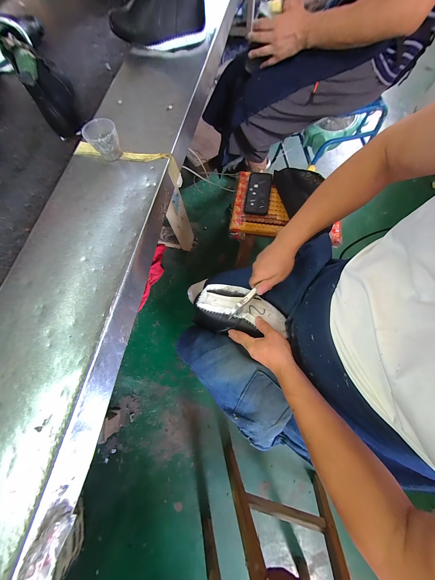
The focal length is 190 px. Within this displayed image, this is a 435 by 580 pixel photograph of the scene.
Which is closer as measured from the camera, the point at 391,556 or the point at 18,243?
the point at 391,556

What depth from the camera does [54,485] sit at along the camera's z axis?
10.75 inches

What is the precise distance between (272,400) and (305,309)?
0.19 meters

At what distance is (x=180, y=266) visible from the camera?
1.10 metres

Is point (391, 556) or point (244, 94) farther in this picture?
point (244, 94)

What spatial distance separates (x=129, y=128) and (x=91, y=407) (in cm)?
56.2

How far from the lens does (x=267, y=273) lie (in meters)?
0.39

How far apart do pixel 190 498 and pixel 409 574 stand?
924 millimetres

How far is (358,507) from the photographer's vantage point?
0.21 metres

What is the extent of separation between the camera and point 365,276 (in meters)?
0.27

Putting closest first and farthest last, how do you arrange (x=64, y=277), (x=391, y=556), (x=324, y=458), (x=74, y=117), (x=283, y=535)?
(x=391, y=556), (x=324, y=458), (x=64, y=277), (x=74, y=117), (x=283, y=535)

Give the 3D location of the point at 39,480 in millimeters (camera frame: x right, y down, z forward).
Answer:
(-257, 275, 273)

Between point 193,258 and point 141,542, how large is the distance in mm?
1253

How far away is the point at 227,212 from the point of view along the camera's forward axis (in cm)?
115.2

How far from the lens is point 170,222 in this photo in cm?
79.9

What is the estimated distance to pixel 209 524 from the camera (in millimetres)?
764

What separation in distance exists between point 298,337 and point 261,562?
1.757 feet

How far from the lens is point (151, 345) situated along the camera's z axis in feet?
3.23

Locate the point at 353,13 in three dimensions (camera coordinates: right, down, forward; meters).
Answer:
(0.350, -0.709, 0.486)

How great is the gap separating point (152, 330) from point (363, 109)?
1304 mm

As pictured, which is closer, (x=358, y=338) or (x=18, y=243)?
(x=358, y=338)

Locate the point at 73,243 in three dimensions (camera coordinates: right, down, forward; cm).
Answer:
(-27.5, -9.0, 36.2)

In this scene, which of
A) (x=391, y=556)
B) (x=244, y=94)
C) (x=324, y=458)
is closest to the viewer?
(x=391, y=556)
